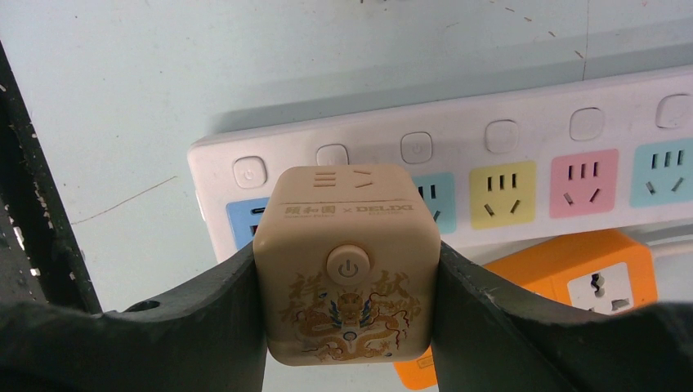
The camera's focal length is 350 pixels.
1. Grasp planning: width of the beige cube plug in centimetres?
~5.3 cm
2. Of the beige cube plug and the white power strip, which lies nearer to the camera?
the beige cube plug
